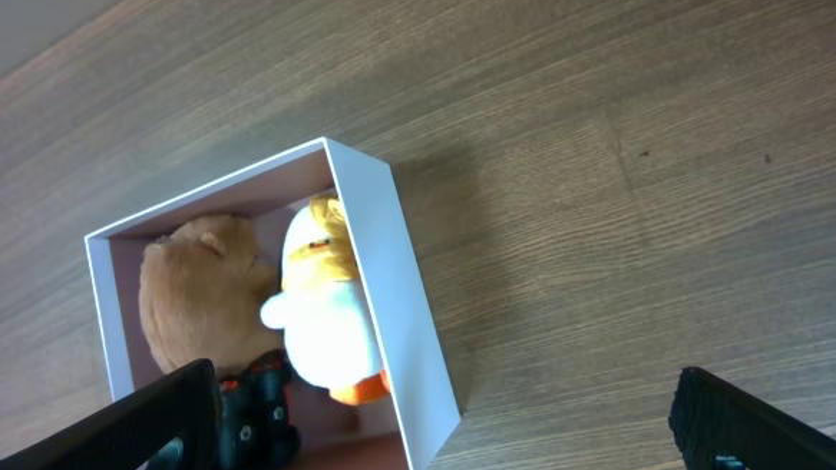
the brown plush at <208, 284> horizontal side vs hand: left
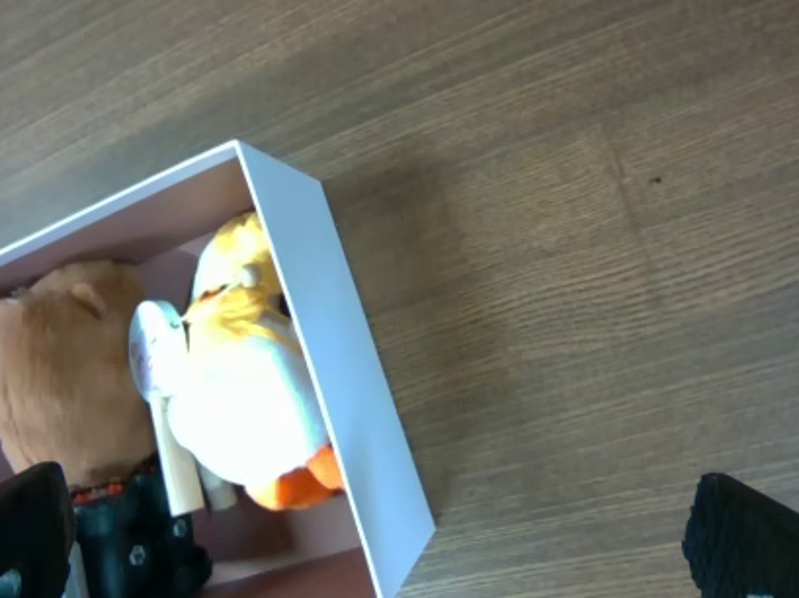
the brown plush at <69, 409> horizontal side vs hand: left
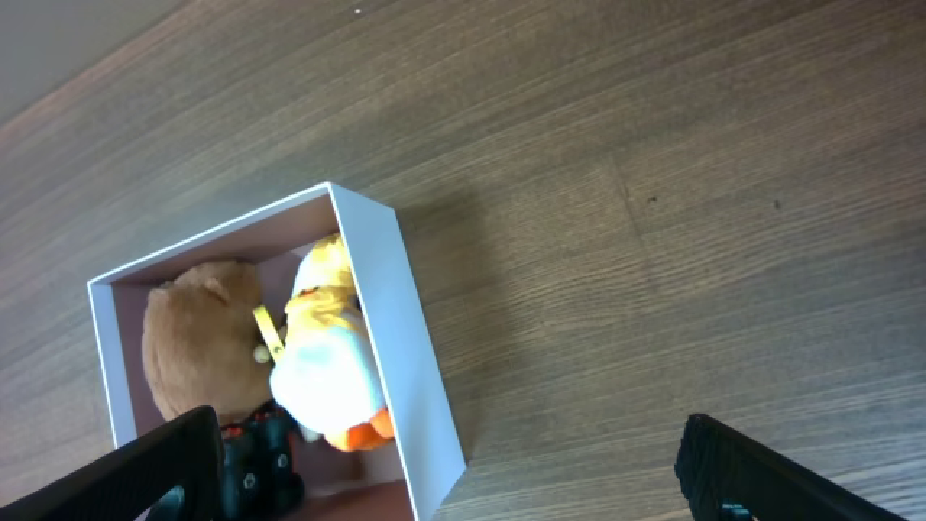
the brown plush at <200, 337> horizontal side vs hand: left
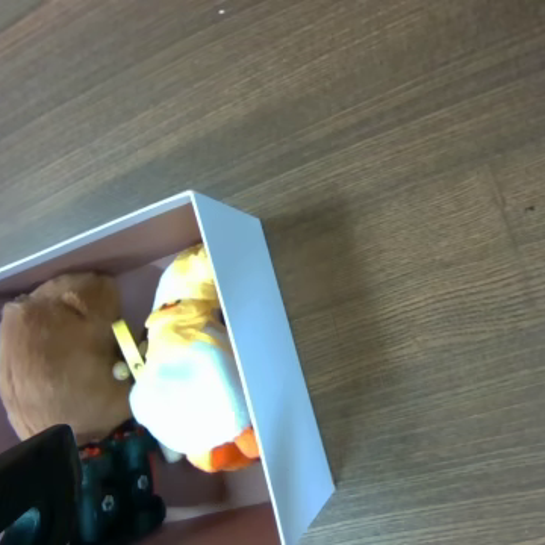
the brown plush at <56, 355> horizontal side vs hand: left
